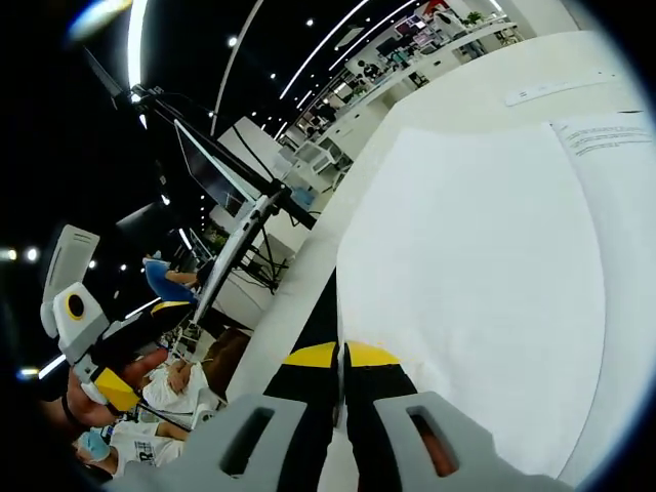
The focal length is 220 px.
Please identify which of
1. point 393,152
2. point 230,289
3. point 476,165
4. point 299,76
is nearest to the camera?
point 476,165

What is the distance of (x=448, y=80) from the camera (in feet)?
1.559

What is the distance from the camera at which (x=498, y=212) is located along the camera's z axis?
0.141 meters

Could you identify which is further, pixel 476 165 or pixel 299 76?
pixel 299 76

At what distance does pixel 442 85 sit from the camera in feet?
1.588

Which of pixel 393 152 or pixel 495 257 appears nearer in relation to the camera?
pixel 495 257

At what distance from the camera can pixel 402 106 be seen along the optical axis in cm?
65.6

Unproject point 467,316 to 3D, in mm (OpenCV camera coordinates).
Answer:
(87, 43, 119)

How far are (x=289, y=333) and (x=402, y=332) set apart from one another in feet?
0.600

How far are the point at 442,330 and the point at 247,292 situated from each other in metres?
1.579

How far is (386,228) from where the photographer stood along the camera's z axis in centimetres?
26.0

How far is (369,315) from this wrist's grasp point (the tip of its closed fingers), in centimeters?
7.3

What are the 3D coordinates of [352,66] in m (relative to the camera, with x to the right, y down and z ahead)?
(0.400, -4.614, 3.928)

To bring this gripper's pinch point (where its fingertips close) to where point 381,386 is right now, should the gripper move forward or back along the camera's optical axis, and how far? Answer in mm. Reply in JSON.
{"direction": "back", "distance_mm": 55}

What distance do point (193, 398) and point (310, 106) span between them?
19.097 ft

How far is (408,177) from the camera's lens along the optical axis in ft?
0.967

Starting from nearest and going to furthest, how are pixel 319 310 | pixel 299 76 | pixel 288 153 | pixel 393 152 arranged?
pixel 319 310 → pixel 393 152 → pixel 288 153 → pixel 299 76

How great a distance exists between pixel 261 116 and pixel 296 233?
4.496 meters

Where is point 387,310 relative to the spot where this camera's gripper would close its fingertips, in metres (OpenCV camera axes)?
(0.041, -0.010, 0.056)

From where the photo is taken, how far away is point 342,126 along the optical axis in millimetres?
2369

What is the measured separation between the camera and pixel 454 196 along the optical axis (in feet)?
0.644

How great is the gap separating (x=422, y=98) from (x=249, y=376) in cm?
85.2

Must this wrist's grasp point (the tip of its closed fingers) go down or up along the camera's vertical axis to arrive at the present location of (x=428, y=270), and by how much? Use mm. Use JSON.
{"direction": "up", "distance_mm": 46}

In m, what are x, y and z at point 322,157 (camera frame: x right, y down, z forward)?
(-0.196, -1.355, 2.918)

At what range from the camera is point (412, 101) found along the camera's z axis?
0.602 metres

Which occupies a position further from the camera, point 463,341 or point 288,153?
point 288,153

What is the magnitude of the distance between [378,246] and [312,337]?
133 millimetres
